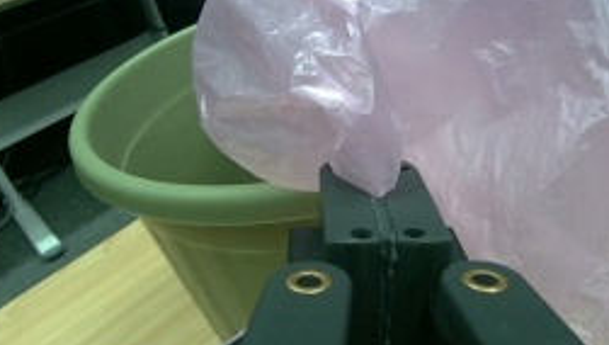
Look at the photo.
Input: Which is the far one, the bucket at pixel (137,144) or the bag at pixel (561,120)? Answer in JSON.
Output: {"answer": "bucket"}
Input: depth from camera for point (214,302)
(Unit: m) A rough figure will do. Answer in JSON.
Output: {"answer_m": 0.21}
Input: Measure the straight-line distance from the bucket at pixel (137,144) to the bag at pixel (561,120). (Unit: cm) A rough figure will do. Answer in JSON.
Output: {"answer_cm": 21}
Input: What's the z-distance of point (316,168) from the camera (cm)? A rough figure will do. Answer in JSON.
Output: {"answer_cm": 12}
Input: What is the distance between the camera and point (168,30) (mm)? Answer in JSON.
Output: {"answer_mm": 2102}
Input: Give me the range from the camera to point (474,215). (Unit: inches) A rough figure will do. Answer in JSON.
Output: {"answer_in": 5}
